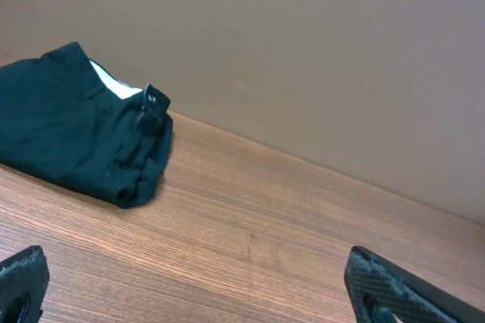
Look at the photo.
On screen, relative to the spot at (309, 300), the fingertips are higher.
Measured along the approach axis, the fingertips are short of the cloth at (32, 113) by 28.8 centimetres.
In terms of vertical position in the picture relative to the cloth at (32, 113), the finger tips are further down.
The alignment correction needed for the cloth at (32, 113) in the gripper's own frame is 20.4 centimetres left and 5.0 centimetres down.
